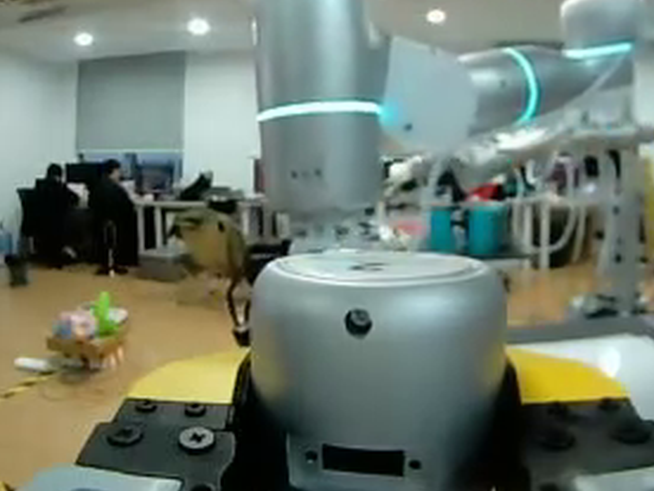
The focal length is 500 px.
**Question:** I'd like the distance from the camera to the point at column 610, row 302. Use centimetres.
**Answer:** Approx. 217.6 centimetres.

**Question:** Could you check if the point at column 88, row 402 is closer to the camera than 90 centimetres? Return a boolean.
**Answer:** False

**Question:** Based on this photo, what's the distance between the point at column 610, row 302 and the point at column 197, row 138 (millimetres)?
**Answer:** Approx. 4339 millimetres.

